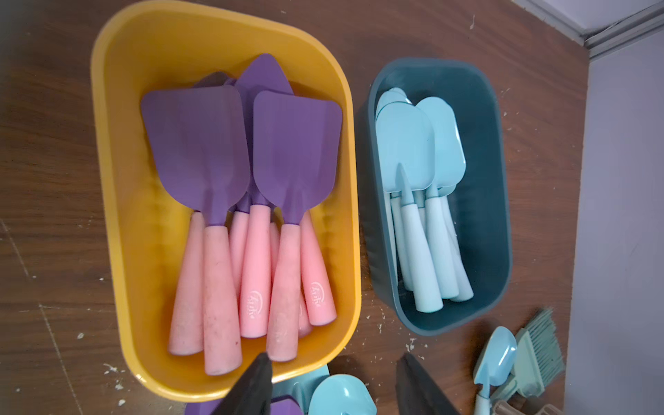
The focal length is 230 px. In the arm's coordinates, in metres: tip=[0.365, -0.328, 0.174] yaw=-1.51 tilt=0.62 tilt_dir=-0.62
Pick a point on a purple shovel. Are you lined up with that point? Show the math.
Purple shovel: at (296, 123)
Going straight down, the gripper lands at: (279, 282)
Offset right in the picture ≈ 0.015 m
Offset up in the picture ≈ 0.125 m
Picture right, in the arm's axes = (cos(yaw), sin(yaw)) = (cos(-1.51), sin(-1.51)) = (0.061, -0.998)
Picture up, in the arm's axes = (-sin(yaw), cos(yaw)) = (0.998, 0.061)
Move = offset right × picture right + offset up × picture up = 0.015 × (0.061, -0.998) + 0.125 × (0.998, 0.061) = (0.126, -0.007) m
Goal = tip + move = (0.365, -0.328) + (0.126, -0.007) = (0.491, -0.335) m
Distance to move = √(0.126² + (-0.007)²) = 0.126 m
Lined up (within 0.02 m)? 0.126 ≥ 0.02, so no
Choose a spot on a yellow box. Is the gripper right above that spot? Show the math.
Yellow box: at (162, 44)
Going straight down, the gripper lands at: (279, 282)
Offset right in the picture ≈ -0.080 m
Offset up in the picture ≈ 0.163 m
Picture right, in the arm's axes = (cos(yaw), sin(yaw)) = (cos(-1.51), sin(-1.51)) = (0.061, -0.998)
Picture up, in the arm's axes = (-sin(yaw), cos(yaw)) = (0.998, 0.061)
Move = offset right × picture right + offset up × picture up = -0.080 × (0.061, -0.998) + 0.163 × (0.998, 0.061) = (0.158, 0.090) m
Goal = tip + move = (0.365, -0.328) + (0.158, 0.090) = (0.523, -0.238) m
Distance to move = √(0.158² + 0.090²) = 0.182 m
Lined up (within 0.02 m)? 0.182 ≥ 0.02, so no
